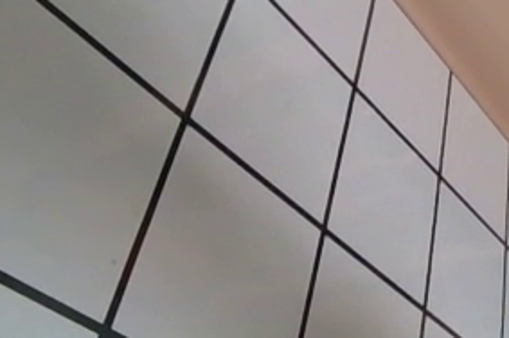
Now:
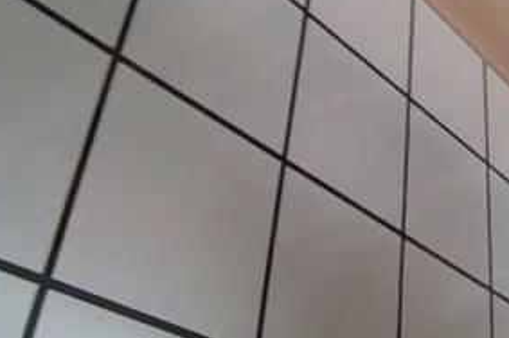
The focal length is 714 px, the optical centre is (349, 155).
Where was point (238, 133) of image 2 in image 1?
[285, 201]
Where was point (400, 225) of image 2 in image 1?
[422, 301]
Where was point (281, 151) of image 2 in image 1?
[322, 221]
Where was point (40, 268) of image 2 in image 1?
[101, 318]
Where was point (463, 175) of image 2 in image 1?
[482, 254]
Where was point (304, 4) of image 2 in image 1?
[353, 79]
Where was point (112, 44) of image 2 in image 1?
[183, 107]
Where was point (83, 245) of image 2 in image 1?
[140, 299]
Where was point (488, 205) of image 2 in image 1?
[503, 286]
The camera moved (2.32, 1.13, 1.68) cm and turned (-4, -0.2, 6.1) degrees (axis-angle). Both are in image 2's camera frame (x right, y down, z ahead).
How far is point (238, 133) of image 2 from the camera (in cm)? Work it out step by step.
Same point in image 1: (285, 201)
Lens distortion: small
Corrected for the turn = (285, 201) rotated by (4, 0.2, -6.1) degrees = (290, 158)
Parallax in x = 290 - 238 = 52 px
Pixels from centre = 290 - 349 = -59 px
Depth = (focal length * move right - pixels from centre * move ahead) / parallax = (714 * 2.32 - (-59) * 1.68) / 52 = (1656.48 - (-99.12)) / 52 = 1755.6 / 52 = 33.8 cm
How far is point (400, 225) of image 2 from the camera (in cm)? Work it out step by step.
Same point in image 1: (422, 301)
Lens distortion: small
Corrected for the turn = (422, 301) rotated by (4, 0.2, -6.1) degrees = (436, 241)
Parallax in x = 436 - 400 = 36 px
Pixels from centre = 436 - 349 = 87 px
Depth = (focal length * move right - pixels from centre * move ahead) / parallax = (714 * 2.32 - 87 * 1.68) / 36 = (1656.48 - 146.16) / 36 = 1510.32 / 36 = 42.0 cm
